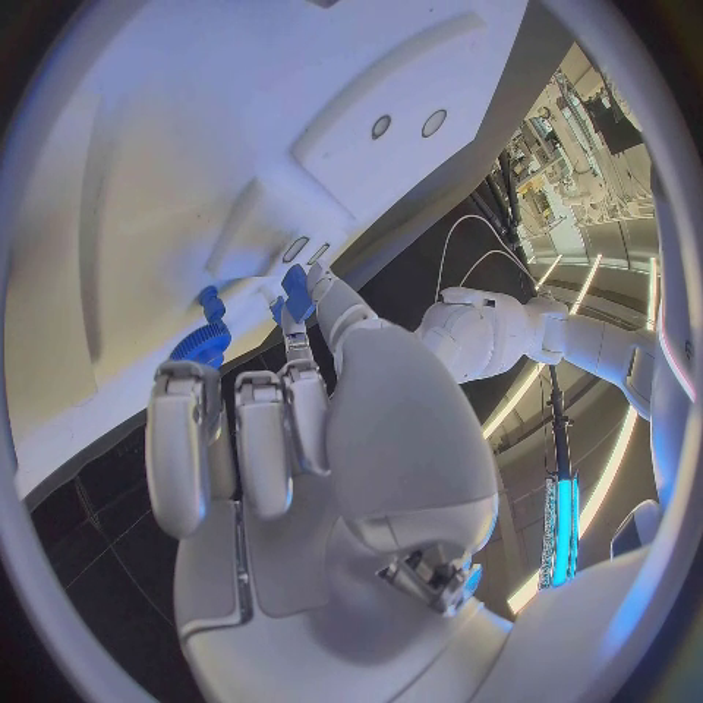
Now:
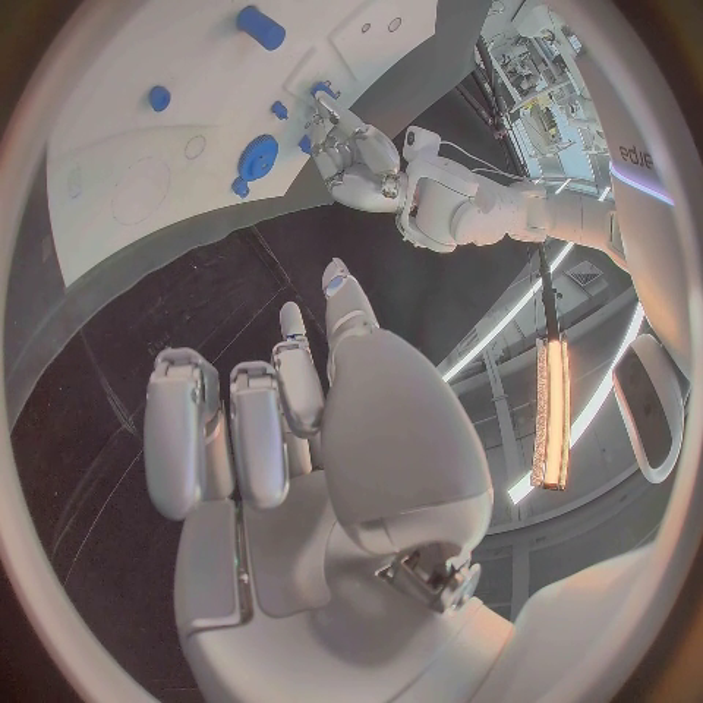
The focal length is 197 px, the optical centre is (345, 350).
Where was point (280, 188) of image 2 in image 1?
[253, 342]
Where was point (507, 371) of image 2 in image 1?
[506, 460]
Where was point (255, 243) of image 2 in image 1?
hidden
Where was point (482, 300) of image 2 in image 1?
[483, 407]
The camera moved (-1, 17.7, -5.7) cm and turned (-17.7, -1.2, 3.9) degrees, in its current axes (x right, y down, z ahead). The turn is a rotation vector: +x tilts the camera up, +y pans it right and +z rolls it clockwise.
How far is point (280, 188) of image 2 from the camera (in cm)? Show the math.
Same point in image 1: (253, 342)
Lens distortion: too large to triangulate
Estimated depth ≈ 34.1 cm
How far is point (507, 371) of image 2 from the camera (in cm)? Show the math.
Same point in image 1: (506, 460)
Lens distortion: too large to triangulate
Estimated depth ≈ 238.2 cm
